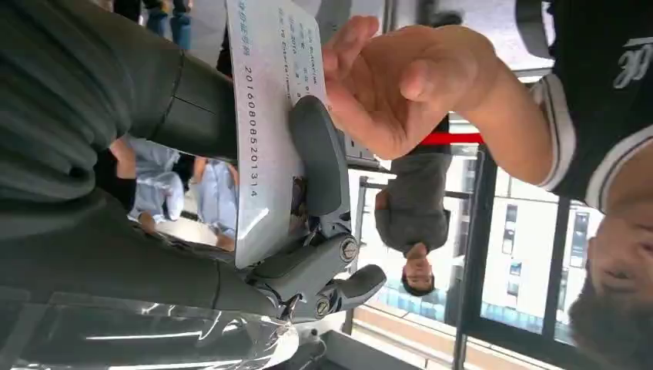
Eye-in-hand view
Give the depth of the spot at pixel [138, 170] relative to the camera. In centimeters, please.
209.6 centimeters
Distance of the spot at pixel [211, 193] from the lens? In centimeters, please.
185.0 centimeters
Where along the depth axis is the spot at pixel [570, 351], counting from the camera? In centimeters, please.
270.9 centimeters
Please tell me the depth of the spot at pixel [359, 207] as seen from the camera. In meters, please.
4.223 meters
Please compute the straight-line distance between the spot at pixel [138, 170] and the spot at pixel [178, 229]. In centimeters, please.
316.6 centimeters
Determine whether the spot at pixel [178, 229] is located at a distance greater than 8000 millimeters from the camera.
no
